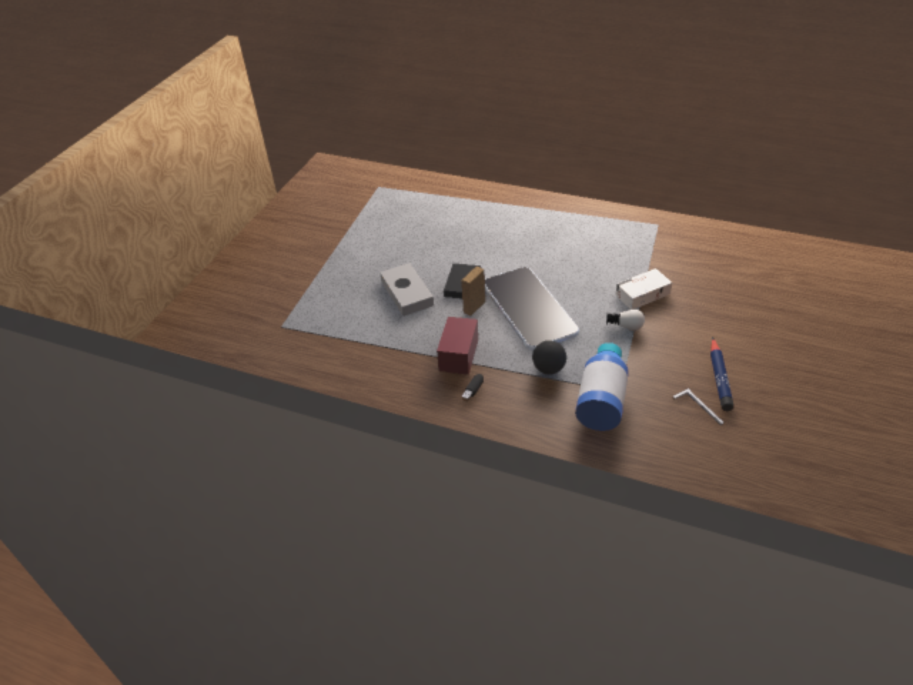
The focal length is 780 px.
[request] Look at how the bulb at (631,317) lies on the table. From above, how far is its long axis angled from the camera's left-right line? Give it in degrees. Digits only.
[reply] 9
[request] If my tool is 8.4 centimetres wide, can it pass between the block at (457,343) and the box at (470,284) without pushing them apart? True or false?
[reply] false
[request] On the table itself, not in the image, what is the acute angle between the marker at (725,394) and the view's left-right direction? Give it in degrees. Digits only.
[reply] 85
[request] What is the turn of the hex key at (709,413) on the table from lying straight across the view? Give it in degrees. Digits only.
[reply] 61
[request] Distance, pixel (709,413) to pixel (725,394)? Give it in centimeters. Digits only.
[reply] 3.0
